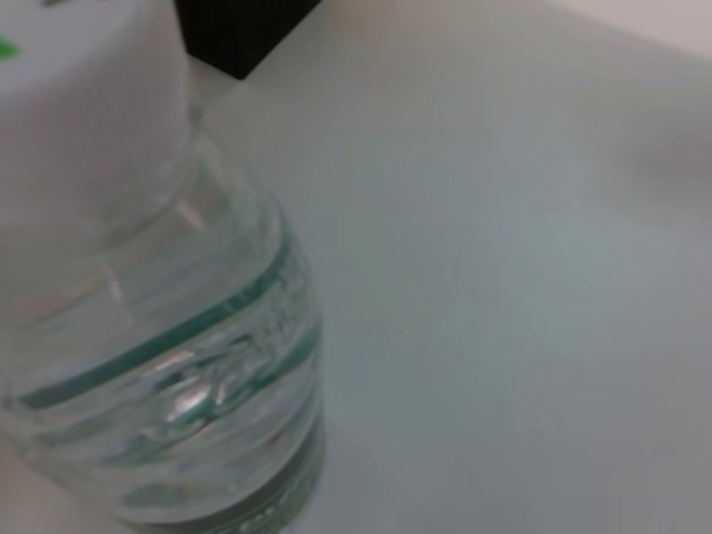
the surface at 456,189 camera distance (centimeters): 31.4
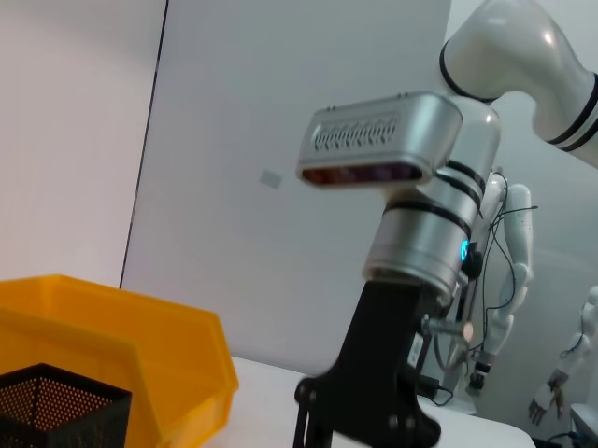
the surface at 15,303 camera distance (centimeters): 52.5
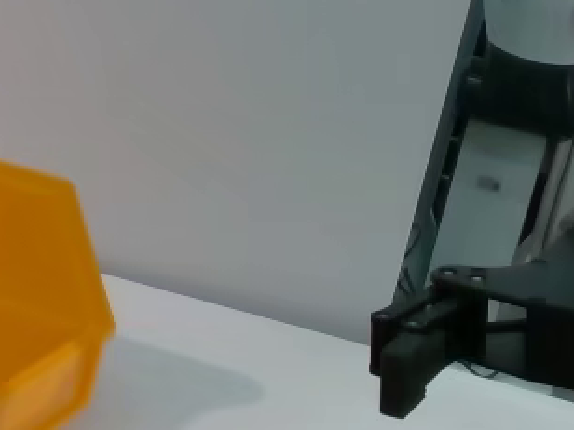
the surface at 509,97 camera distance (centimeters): 233.3
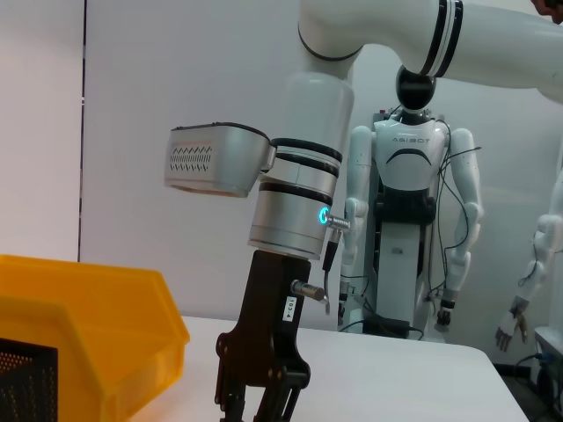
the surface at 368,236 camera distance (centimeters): 254.9
